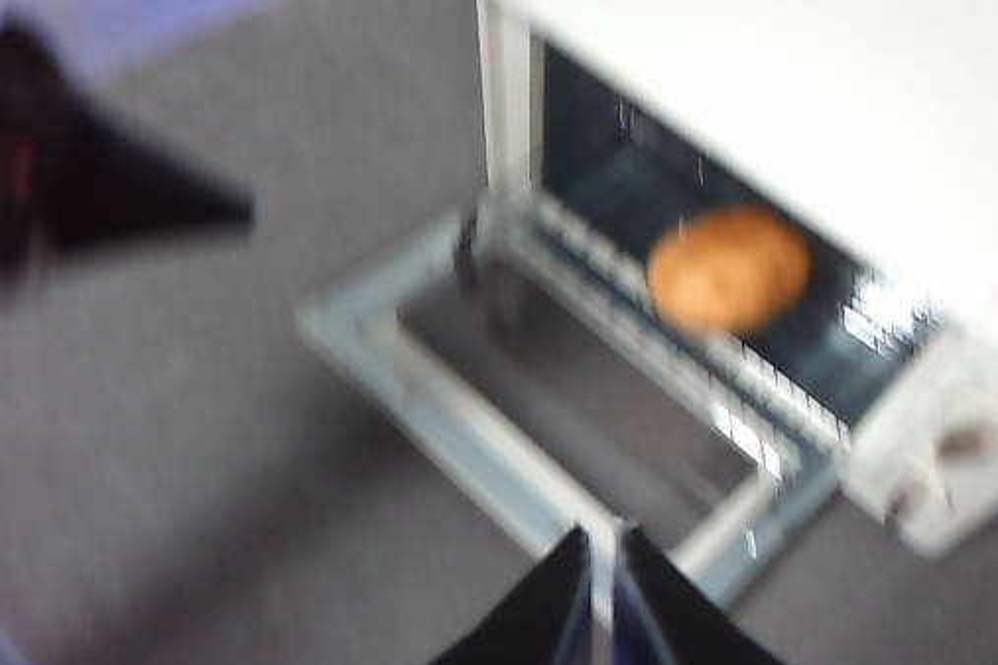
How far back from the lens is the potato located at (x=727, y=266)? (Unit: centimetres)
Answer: It's 50.2 cm away.
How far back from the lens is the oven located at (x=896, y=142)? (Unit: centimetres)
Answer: It's 39.1 cm away.
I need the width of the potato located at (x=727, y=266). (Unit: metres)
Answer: That'd be about 0.095 m.
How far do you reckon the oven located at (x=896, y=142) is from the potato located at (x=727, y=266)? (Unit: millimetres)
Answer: I get 133 mm.
